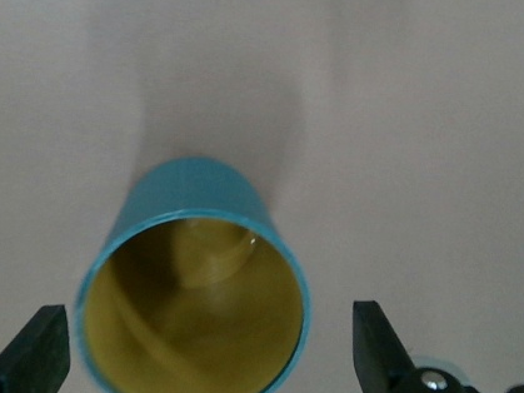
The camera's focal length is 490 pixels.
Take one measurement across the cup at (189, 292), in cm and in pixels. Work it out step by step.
True span ≈ 8.1 cm
Edge pixels: (103, 247), (300, 351)
Span in pixels = √((300 - 103)² + (351 - 247)²) = 223 px
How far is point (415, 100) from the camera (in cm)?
26.5
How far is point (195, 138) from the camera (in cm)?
25.7
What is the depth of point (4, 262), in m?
0.257
